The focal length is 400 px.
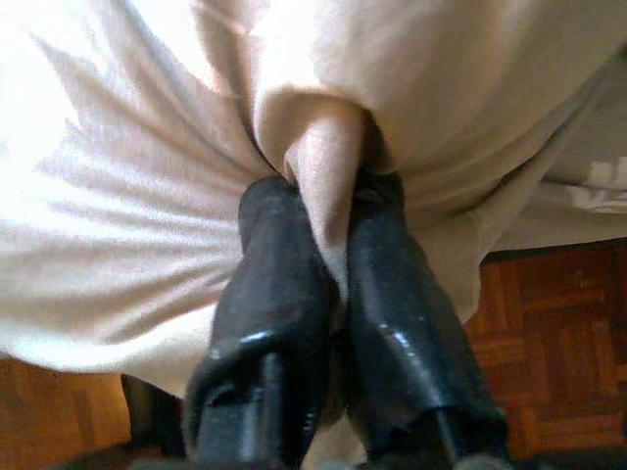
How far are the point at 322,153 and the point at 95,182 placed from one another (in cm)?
7.1

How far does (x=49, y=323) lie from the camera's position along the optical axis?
0.11 metres

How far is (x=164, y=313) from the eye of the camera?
0.11m

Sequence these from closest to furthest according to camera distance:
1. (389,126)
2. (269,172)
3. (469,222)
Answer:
1. (389,126)
2. (269,172)
3. (469,222)

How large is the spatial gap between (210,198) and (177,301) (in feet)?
0.10

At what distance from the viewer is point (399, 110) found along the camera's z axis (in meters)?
0.06

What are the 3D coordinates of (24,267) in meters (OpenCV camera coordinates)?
(-0.080, 0.010, 0.109)

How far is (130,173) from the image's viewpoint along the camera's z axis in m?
0.10

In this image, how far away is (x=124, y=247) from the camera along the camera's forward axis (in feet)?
0.35

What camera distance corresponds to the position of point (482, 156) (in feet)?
0.33

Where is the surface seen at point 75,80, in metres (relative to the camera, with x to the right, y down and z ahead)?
(-0.058, -0.036, 0.095)

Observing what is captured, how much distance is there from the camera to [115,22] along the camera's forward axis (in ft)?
0.29

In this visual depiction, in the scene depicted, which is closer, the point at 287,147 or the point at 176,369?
the point at 287,147

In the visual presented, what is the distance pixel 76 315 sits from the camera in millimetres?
112

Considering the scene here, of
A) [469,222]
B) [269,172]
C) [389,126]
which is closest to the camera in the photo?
[389,126]

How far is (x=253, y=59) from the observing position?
75 millimetres

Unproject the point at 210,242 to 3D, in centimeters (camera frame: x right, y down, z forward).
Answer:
(-2.7, 0.3, 10.4)

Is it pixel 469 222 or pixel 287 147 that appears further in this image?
pixel 469 222

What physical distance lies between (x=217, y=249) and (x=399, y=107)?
0.202 feet

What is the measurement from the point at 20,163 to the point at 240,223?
0.07 m

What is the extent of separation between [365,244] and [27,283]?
10.2 centimetres

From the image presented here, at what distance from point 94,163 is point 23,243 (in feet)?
0.10

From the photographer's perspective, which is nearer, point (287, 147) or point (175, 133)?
point (287, 147)
